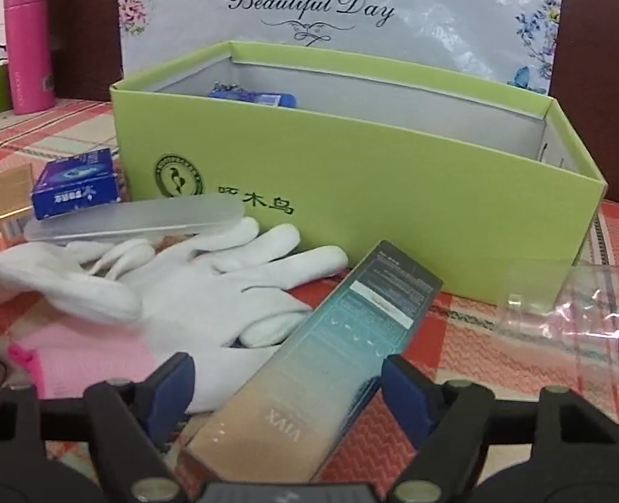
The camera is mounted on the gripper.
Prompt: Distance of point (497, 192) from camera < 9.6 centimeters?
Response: No

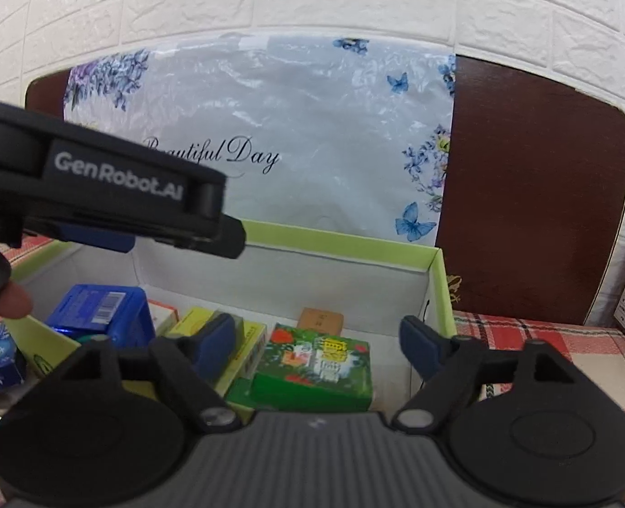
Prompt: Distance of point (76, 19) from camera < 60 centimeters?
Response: Yes

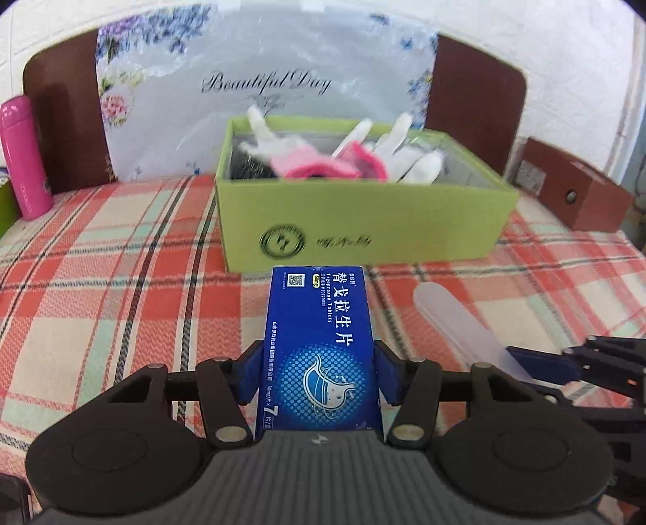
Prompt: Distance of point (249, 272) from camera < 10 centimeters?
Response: No

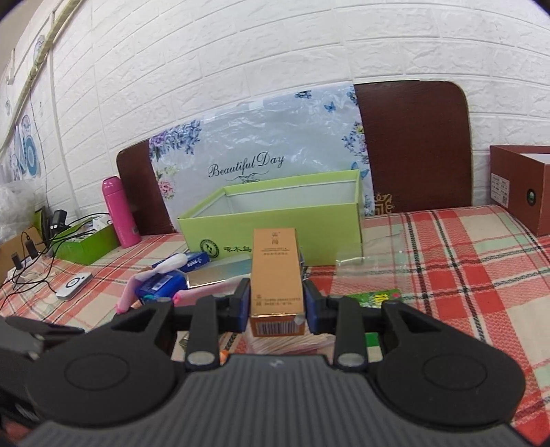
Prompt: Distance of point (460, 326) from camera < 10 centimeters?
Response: No

